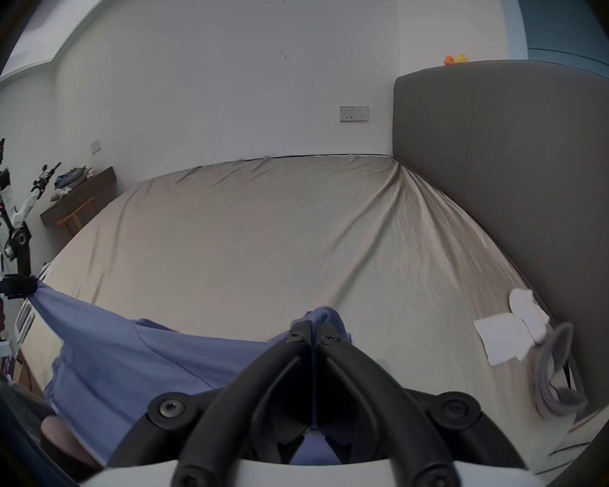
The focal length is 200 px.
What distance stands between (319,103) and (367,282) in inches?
43.01

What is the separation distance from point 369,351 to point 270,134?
1.239 m

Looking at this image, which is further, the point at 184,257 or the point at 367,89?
the point at 367,89

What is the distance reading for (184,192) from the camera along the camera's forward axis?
894 mm

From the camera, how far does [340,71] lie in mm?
875

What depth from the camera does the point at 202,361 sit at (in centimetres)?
19.9

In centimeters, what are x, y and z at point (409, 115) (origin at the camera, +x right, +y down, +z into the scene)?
(51.1, -62.9, 78.6)

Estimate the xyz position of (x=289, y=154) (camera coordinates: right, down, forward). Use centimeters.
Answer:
(-10.0, -56.1, 120.9)

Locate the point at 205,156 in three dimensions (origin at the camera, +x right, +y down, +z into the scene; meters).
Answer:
(-0.681, -0.587, 1.205)

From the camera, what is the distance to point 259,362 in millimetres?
70

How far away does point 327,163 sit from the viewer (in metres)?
1.010

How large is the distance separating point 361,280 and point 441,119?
680mm

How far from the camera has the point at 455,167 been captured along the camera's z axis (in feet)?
1.739

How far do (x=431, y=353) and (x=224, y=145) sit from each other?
4.656ft

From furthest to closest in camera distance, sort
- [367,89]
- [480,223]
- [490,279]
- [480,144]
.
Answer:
[367,89] > [480,223] > [480,144] > [490,279]

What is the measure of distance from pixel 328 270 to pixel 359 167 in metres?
0.717

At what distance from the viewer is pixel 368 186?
0.735 metres

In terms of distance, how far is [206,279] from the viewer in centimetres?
41.8

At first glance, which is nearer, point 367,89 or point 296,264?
point 296,264

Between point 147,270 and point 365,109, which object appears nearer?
point 147,270

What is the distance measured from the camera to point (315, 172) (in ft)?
2.948

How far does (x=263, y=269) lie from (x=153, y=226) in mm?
550

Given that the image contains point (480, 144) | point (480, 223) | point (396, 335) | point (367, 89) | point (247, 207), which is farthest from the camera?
point (367, 89)
